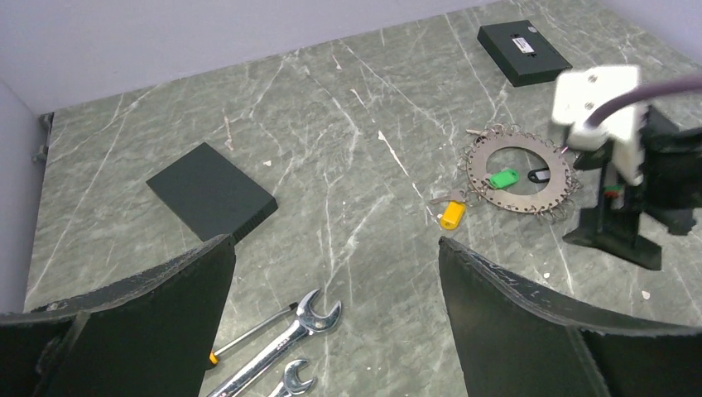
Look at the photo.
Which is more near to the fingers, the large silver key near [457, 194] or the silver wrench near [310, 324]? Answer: the silver wrench
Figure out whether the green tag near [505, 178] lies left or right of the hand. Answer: right
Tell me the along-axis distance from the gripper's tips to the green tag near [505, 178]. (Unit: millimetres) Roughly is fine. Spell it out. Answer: two hundred fifty-seven millimetres
